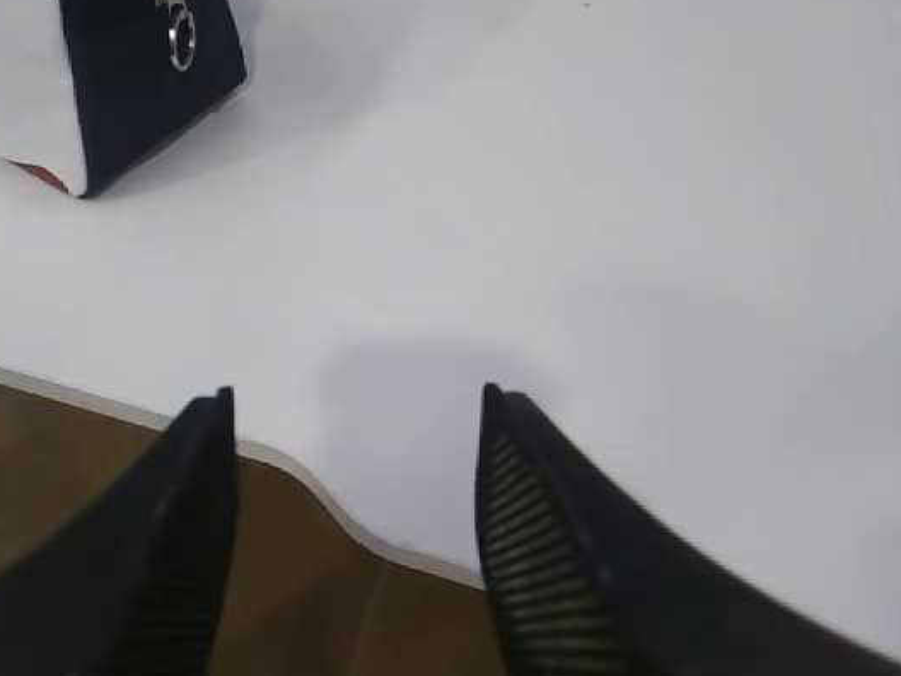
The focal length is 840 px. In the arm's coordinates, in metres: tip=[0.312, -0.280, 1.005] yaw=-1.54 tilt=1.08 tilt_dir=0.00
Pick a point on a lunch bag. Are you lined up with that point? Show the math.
Lunch bag: pixel (70, 48)
Spot straight below the gripper: below the picture
Error right in the picture ≈ -0.115 m
Error up in the picture ≈ 0.263 m
Picture right, in the arm's axes = (cos(yaw), sin(yaw)) = (cos(-1.54), sin(-1.54)) = (0.031, -1.000)
Picture up, in the arm's axes = (-sin(yaw), cos(yaw)) = (1.000, 0.031)
Move = error right × picture right + error up × picture up = -0.115 × (0.031, -1.000) + 0.263 × (1.000, 0.031) = (0.259, 0.123) m
Target = tip + move = (0.312, -0.280) + (0.259, 0.123) = (0.571, -0.157) m
Length of the move = √(0.259² + 0.123²) = 0.287 m
Lined up (within 0.02 m)? 0.287 ≥ 0.02, so no
